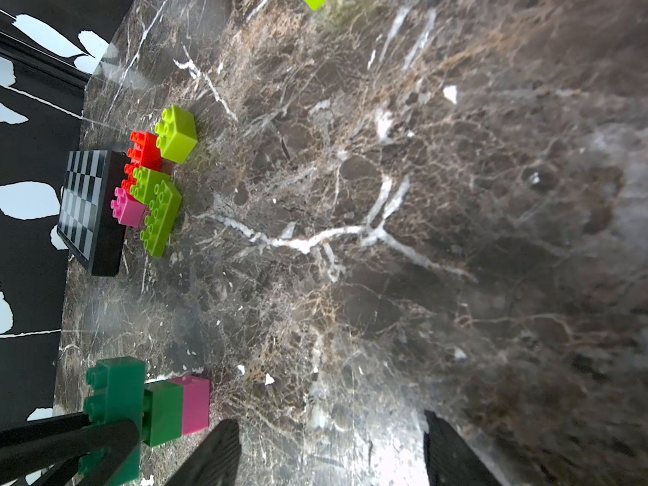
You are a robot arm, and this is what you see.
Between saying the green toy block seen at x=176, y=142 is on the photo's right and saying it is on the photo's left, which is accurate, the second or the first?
the second
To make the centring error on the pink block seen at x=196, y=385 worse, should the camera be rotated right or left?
right
